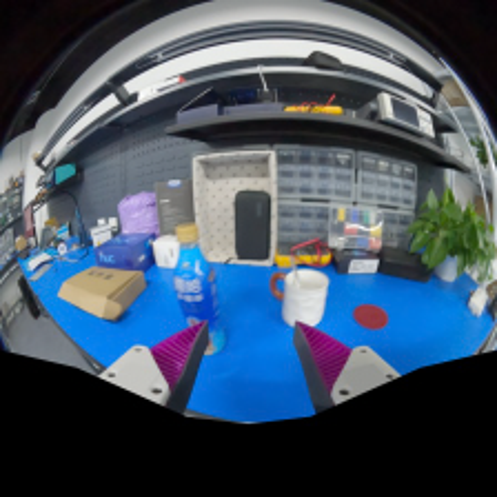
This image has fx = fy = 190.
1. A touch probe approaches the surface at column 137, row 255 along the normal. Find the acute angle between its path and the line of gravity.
89 deg.
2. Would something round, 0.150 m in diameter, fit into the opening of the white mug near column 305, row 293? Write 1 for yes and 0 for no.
0
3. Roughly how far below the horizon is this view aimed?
21 deg.
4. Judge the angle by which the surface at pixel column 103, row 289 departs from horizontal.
9 deg.
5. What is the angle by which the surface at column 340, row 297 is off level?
0 deg.
